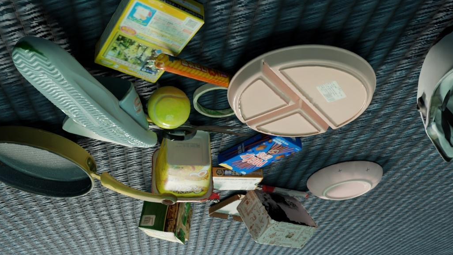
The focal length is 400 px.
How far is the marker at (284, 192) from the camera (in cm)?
105.0
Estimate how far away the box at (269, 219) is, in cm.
107.1
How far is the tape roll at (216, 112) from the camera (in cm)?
66.4
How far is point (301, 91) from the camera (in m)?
0.612
